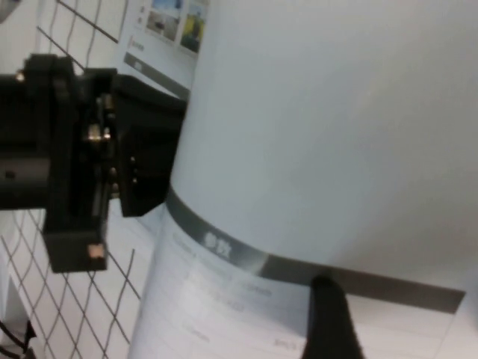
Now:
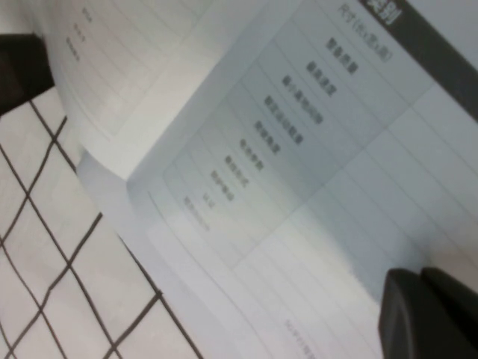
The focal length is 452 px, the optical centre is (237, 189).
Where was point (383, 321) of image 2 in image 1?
on the gripper
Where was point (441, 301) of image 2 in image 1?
on the gripper
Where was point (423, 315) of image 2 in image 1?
on the gripper
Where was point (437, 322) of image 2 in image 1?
on the gripper
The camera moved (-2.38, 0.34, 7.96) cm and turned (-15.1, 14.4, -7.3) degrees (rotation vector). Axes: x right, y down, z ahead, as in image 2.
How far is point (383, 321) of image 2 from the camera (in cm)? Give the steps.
Same point in image 1: it moves with the camera, so can't triangulate
Depth ≈ 11.7 cm
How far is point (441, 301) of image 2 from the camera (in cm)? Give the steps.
Same point in image 1: it moves with the camera, so can't triangulate
Depth ≈ 10.2 cm
